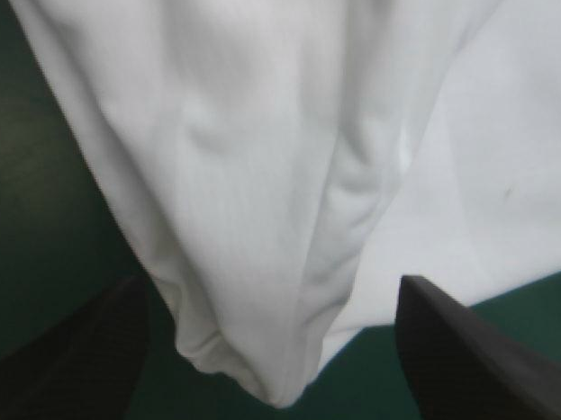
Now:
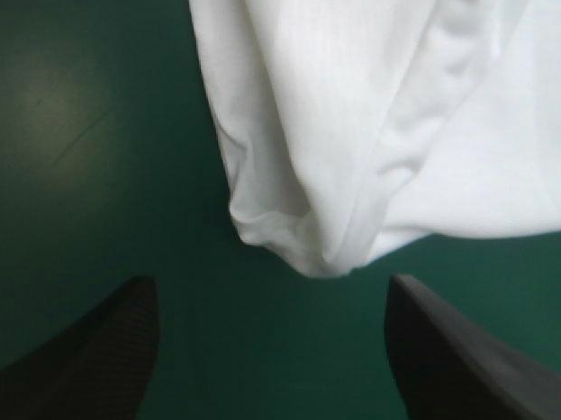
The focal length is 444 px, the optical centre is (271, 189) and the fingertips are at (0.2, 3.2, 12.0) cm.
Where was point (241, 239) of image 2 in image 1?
[195, 370]
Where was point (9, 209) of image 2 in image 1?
out of view
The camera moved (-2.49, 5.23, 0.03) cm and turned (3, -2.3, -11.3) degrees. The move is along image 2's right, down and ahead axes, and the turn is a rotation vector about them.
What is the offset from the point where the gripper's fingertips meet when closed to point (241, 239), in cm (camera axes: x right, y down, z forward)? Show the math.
Same point in image 1: (195, 370)
Lens distortion: small
Without the rotation = (195, 370) rotated by (-3, 2.3, 11.3) degrees = (175, 379)
Shift in y = 379 - 239 = 140 px
Pixels from centre = 379 - 189 = 190 px
Depth = (focal length * move down - pixels from centre * move ahead) / shift = (444 * 5.23 - 190 * 0.03) / 140 = (2322.12 - 5.7) / 140 = 2316.42 / 140 = 16.5 cm
Right of the camera = (x - centre x) * depth / focal length = (241 - 271) * 16.5 / 444 = -1.1 cm
Down from the camera = (y - centre y) * depth / focal length = (239 - 189) * 16.5 / 444 = 1.9 cm
From the fingertips = (right, down, depth) - fingertips = (-1.1, 1.9, 16.5) - (0.2, 3.2, 12.0) = (-1.3, -1.3, 4.5) cm
Between the fingers? no
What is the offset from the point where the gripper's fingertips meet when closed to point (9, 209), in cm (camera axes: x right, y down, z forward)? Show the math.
Same point in image 1: out of view, so can't triangulate
Depth ≈ 16.3 cm
Right of the camera = (x - centre x) * depth / focal length = (9 - 271) * 16.3 / 444 = -9.6 cm
Down from the camera = (y - centre y) * depth / focal length = (209 - 189) * 16.3 / 444 = 0.7 cm
From the fingertips = (right, down, depth) - fingertips = (-9.6, 0.7, 16.3) - (0.2, 3.2, 12.0) = (-9.8, -2.5, 4.3) cm
Between the fingers? no
